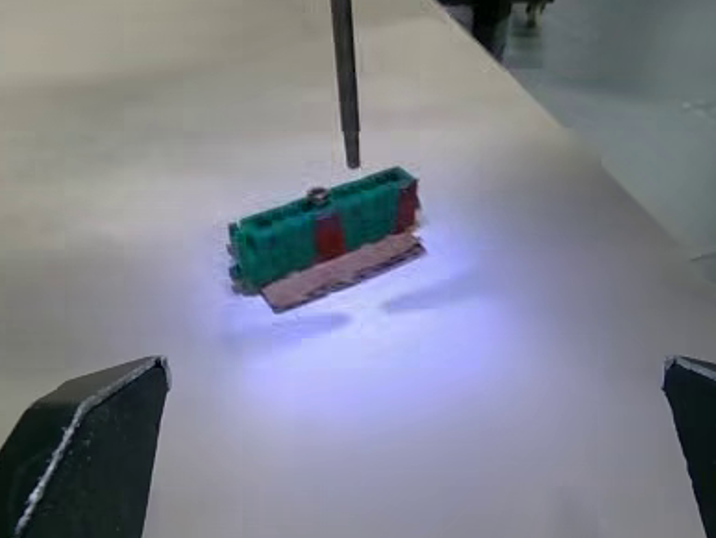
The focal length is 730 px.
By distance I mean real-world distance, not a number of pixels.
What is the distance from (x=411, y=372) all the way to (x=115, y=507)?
0.259ft

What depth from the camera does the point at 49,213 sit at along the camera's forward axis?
19.1cm

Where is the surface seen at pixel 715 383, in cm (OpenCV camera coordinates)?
(4.4, 1.4, 8.7)

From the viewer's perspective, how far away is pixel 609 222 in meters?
0.19

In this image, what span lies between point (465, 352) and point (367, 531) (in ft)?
0.15

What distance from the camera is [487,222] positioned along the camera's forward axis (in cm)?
18.6

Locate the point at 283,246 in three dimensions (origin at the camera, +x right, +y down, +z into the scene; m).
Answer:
(-0.017, -0.005, 0.164)

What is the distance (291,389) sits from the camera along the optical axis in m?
0.14

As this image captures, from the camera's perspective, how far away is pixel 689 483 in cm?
12.4

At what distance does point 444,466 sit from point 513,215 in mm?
80

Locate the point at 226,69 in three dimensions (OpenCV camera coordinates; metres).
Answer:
(-0.045, -0.067, 0.254)

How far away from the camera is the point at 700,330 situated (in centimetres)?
15.5

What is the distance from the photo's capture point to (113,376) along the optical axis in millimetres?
89

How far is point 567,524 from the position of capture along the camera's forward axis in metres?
0.12

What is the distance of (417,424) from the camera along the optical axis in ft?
0.45

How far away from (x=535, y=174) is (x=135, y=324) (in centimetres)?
11.3

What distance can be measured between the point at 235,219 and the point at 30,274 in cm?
5.1

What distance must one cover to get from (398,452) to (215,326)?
52 mm
